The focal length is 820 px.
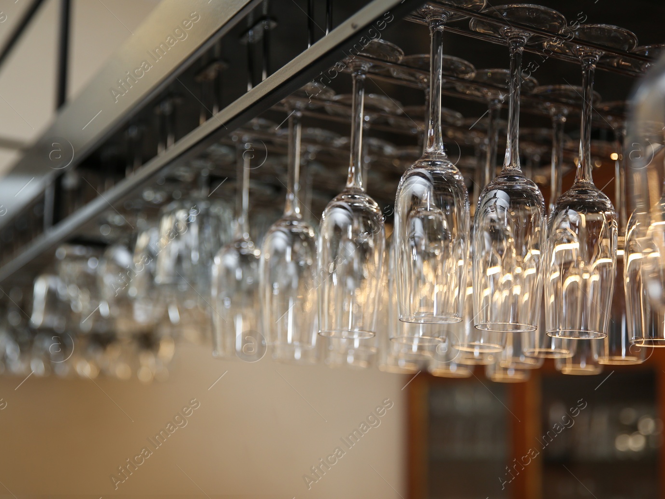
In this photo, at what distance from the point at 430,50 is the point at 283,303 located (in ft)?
0.99

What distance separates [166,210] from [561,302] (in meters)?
0.72

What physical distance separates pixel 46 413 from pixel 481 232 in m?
3.15

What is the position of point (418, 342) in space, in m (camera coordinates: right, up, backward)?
(0.08, -0.09, -0.76)

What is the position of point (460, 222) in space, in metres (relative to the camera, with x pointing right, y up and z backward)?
(0.10, 0.02, -0.61)

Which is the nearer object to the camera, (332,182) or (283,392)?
(332,182)

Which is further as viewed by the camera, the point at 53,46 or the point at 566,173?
the point at 53,46

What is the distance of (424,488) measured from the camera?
3.95 meters

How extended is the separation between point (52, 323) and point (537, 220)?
1296 millimetres

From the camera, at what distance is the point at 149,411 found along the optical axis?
11.8ft

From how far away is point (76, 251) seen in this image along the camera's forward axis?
1.50m

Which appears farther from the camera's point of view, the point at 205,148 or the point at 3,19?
the point at 3,19

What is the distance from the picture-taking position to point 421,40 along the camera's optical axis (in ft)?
2.50

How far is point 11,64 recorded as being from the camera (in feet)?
12.2

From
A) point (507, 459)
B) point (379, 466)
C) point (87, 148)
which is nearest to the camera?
point (87, 148)

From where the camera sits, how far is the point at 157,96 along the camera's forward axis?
91cm

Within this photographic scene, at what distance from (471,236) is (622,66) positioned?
20cm

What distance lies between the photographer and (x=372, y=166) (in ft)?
3.60

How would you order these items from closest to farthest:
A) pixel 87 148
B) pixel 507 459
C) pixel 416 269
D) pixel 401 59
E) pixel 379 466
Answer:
pixel 416 269 → pixel 401 59 → pixel 87 148 → pixel 507 459 → pixel 379 466

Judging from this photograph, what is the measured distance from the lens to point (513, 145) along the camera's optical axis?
0.63m

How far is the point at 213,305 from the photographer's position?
0.96 m

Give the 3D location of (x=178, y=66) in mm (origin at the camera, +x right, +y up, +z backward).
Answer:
(-147, 174, -786)

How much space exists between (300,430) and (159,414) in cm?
68
